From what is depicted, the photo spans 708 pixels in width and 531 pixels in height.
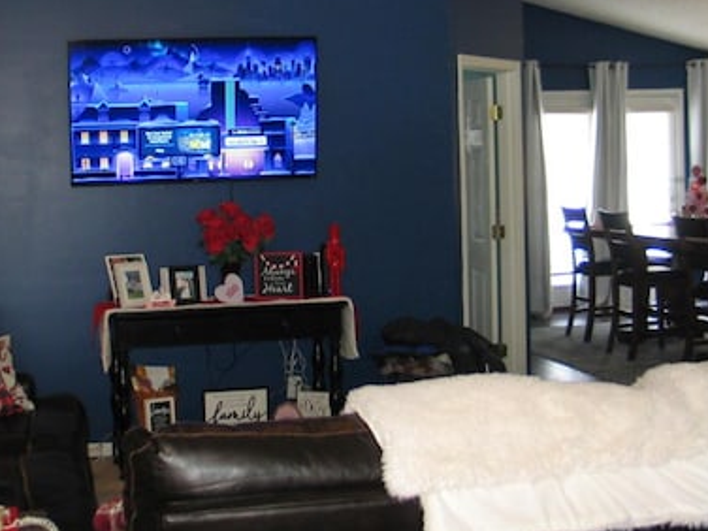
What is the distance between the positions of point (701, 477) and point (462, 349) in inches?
136

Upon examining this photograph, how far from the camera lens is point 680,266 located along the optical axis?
23.2ft

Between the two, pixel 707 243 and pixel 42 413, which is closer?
pixel 42 413

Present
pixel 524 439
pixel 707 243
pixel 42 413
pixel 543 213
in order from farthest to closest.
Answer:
1. pixel 543 213
2. pixel 707 243
3. pixel 42 413
4. pixel 524 439

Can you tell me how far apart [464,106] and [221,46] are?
1512 millimetres

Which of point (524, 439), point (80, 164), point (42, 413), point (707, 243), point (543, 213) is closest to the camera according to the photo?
point (524, 439)

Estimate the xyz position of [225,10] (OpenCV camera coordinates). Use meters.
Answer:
(-0.67, -1.34, 5.31)

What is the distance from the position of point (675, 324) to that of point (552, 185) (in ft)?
7.58

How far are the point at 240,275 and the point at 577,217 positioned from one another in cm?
398

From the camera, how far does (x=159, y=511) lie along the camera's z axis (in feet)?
5.57

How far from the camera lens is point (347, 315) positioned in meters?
5.11

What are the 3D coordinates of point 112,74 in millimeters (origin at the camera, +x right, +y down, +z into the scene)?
(-1227, -970, 5110)

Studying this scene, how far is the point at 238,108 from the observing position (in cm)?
527

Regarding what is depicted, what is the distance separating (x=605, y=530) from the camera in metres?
1.86

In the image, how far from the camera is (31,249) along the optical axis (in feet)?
16.9

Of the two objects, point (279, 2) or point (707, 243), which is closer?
point (279, 2)

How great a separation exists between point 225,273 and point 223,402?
725 mm

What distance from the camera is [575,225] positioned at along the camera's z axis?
8.47 meters

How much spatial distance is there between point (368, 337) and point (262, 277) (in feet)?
2.53

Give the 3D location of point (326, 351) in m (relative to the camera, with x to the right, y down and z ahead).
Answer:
(-0.15, 0.45, 5.49)

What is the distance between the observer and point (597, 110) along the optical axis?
9372 millimetres

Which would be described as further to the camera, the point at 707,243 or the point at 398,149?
the point at 707,243

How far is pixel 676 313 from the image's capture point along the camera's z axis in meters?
7.17
